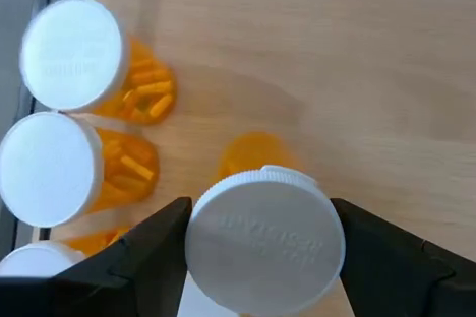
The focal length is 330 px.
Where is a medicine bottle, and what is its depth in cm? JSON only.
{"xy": [263, 238], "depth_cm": 8.9}
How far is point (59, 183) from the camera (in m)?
0.119
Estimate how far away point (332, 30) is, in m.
0.160
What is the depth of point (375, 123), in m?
0.155
